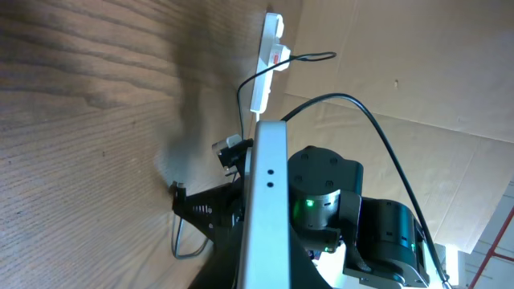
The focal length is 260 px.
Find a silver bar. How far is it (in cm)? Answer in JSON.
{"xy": [265, 247], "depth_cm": 7.1}
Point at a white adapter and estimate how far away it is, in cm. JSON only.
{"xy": [274, 51], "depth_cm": 52.0}
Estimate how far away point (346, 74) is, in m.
0.912
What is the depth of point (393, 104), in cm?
89.0
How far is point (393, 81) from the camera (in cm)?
87.1
